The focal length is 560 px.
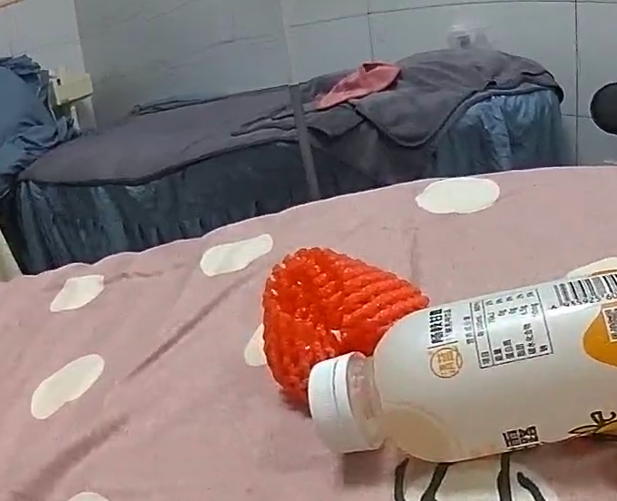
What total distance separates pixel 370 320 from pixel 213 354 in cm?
13.7

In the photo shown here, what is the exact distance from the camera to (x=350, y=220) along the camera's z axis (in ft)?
1.54

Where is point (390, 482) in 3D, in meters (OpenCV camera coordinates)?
(0.030, 0.091, 0.206)

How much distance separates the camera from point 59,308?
54.2cm

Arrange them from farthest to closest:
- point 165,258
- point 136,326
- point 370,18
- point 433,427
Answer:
point 370,18, point 165,258, point 136,326, point 433,427

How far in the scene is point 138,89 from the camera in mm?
2396

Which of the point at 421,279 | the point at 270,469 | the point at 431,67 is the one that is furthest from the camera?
the point at 431,67

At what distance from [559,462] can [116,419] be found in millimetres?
251

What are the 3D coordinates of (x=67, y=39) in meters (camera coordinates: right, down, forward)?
(-1.279, -1.106, 2.525)

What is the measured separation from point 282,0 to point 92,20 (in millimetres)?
2259

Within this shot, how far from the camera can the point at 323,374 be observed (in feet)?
0.71

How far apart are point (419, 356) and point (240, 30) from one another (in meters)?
1.89

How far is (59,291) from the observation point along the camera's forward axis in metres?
0.58

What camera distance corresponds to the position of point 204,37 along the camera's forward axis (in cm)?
199.9

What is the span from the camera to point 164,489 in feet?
0.81

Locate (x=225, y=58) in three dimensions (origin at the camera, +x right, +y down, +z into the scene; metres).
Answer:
(-0.336, -0.707, 1.969)

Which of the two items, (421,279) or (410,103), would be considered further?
(410,103)

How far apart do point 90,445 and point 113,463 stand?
0.03 meters

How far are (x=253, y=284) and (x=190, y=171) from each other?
72.0cm

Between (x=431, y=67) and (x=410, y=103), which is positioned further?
(x=431, y=67)

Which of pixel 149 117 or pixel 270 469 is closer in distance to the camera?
pixel 270 469

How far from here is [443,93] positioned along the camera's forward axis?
862 mm

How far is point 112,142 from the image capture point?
5.324ft
